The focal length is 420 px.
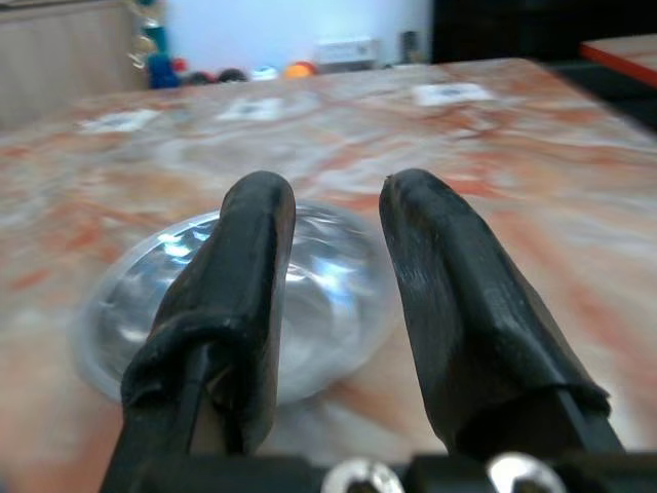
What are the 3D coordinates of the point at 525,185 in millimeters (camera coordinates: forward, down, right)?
(344, -47, 165)

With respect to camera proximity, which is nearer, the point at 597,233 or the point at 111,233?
the point at 597,233

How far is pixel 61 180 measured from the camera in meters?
0.519

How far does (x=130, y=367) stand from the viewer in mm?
69

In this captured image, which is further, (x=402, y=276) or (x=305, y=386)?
(x=305, y=386)

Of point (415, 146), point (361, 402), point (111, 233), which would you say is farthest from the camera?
point (415, 146)

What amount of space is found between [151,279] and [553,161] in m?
0.349

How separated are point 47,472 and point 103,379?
5.0cm

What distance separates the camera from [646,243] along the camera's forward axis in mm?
257

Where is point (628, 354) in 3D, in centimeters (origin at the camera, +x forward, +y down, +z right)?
(19.1, 5.3, 14.0)

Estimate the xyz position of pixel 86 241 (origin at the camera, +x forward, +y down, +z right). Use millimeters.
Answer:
(362, 0, -210)

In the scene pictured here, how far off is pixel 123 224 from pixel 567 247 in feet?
1.185

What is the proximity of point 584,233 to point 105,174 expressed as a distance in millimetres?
512

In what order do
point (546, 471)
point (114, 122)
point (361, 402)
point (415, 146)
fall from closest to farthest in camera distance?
point (546, 471), point (361, 402), point (415, 146), point (114, 122)

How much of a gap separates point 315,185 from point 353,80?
1.485 feet

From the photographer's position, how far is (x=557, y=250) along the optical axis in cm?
26.5

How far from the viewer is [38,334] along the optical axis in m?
0.261

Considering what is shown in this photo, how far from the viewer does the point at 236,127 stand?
1.980ft

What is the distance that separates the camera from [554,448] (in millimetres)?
66

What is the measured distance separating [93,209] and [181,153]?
0.496 ft

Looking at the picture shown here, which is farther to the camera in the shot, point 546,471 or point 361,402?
point 361,402

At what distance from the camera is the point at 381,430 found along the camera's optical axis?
17.2 cm

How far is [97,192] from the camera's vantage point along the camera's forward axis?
46.1cm
